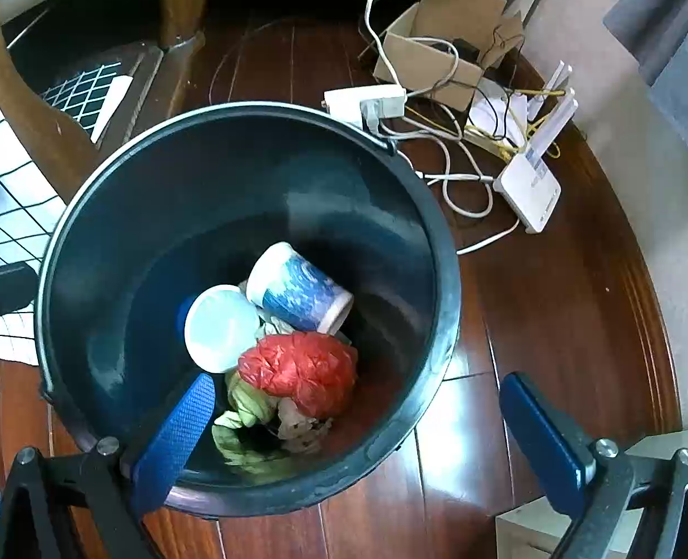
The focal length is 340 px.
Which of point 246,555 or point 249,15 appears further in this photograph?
point 249,15

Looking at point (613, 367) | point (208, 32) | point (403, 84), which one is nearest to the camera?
point (613, 367)

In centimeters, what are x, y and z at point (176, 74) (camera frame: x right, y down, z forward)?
(-27.5, -33.1, 43.3)

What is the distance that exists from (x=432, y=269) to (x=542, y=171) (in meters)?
0.47

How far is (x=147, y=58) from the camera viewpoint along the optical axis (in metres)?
0.45

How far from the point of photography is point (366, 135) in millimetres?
199

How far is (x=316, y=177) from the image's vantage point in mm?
244

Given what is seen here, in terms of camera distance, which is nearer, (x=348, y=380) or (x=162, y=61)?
(x=348, y=380)

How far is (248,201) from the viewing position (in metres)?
0.27

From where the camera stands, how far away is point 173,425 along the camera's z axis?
0.08 metres

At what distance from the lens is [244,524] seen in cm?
29.8

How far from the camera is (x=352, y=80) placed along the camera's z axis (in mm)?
588

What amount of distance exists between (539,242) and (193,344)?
510 millimetres

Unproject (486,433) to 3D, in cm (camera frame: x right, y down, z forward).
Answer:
(17.7, 19.3, 36.9)

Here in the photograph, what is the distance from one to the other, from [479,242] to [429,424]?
266mm

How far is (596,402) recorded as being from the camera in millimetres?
393

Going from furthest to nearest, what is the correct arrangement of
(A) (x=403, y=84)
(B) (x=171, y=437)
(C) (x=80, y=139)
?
(A) (x=403, y=84) → (C) (x=80, y=139) → (B) (x=171, y=437)

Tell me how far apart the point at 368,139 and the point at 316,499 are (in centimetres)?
19.6

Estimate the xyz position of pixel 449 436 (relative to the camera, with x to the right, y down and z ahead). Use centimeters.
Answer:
(12.4, 18.8, 36.5)

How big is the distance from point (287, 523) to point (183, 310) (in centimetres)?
25.6

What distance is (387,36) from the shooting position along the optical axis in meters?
0.50

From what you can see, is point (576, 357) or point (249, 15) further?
point (249, 15)

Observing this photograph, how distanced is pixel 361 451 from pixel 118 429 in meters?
0.14
